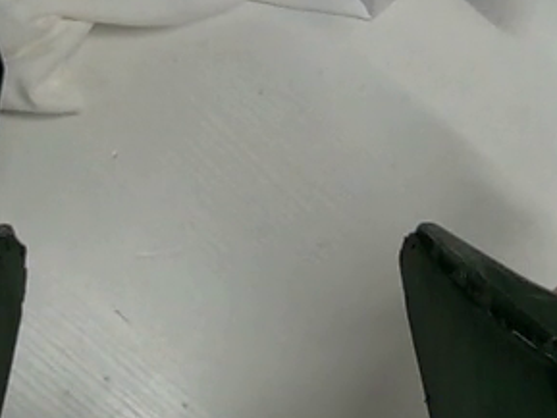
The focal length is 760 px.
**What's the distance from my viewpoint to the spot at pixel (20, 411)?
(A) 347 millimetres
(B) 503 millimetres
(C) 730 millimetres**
(A) 347 millimetres

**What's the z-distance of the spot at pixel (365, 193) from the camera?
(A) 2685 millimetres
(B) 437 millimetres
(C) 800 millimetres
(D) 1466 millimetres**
(B) 437 millimetres

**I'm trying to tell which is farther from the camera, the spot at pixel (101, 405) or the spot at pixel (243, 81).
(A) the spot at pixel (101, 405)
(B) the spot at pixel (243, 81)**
(B) the spot at pixel (243, 81)

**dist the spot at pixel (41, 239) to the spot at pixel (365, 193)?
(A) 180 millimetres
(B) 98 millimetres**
(A) 180 millimetres

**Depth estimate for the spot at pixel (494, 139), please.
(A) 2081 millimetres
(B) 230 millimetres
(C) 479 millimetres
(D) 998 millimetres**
(C) 479 millimetres

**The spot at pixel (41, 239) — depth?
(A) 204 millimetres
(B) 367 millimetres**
(B) 367 millimetres

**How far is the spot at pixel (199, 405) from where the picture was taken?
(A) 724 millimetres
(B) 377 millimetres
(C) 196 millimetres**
(B) 377 millimetres

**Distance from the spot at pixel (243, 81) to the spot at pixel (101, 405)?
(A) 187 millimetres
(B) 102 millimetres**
(A) 187 millimetres

